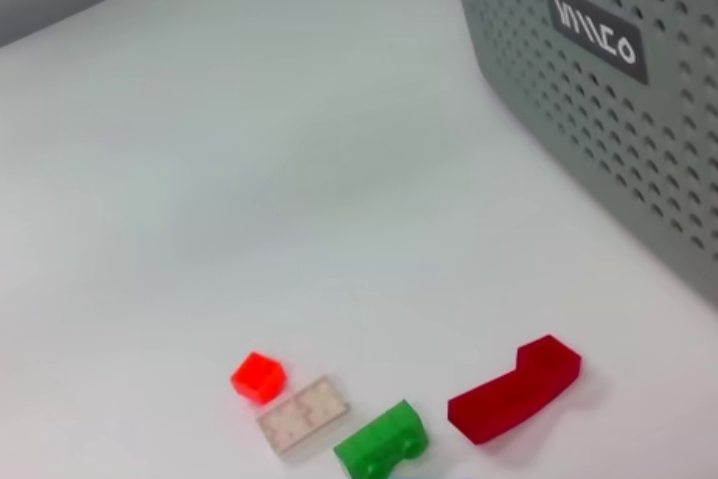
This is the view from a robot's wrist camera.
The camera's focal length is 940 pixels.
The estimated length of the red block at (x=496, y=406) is 48 millimetres.
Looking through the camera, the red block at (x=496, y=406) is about 329 millimetres away.
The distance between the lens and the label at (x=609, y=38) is 307 millimetres.
